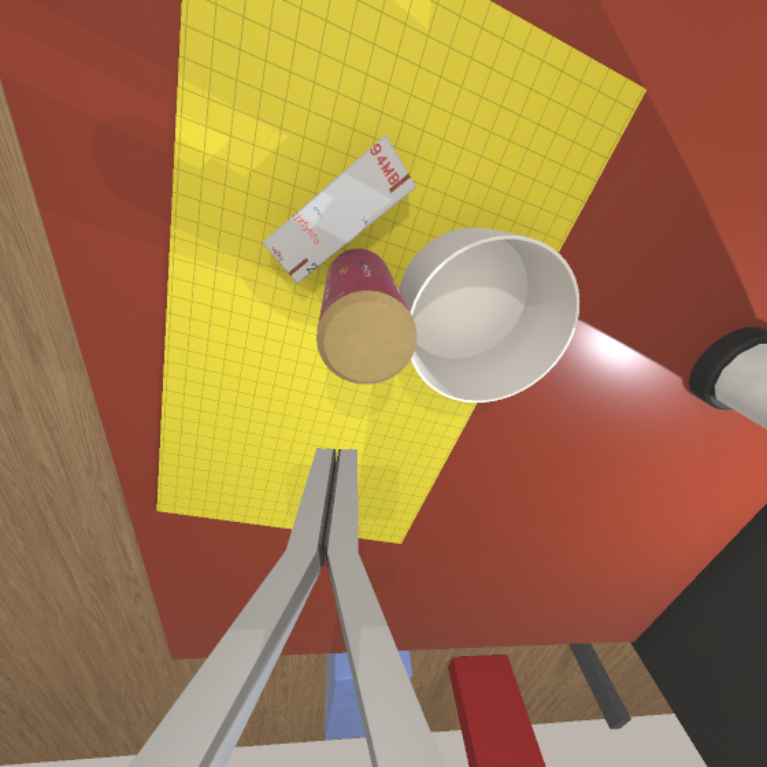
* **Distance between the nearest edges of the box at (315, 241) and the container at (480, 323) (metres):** 0.04 m
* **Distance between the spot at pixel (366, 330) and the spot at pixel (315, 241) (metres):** 0.11 m
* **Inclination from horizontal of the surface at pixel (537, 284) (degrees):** 86 degrees
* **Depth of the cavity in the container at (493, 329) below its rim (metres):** 0.07 m
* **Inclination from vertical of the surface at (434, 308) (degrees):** 90 degrees
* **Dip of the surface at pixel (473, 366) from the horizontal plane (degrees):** 86 degrees
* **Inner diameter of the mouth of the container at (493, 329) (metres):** 0.12 m
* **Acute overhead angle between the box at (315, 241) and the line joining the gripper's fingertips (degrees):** 38 degrees
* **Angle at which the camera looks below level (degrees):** 60 degrees
